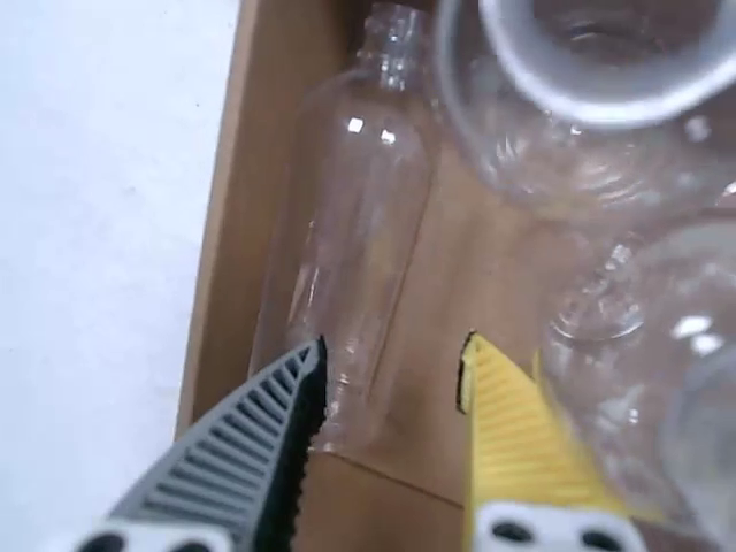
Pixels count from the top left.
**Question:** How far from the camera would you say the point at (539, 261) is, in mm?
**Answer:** Roughly 168 mm.

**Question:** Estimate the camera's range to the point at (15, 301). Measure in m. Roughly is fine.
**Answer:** Roughly 0.23 m.

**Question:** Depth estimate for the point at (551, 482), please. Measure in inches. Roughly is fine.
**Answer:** Roughly 3 in.

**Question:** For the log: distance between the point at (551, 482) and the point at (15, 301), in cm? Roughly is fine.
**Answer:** Roughly 23 cm.

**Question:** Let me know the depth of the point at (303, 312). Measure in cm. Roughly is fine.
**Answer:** Roughly 19 cm.

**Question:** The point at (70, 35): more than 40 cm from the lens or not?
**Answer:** No.

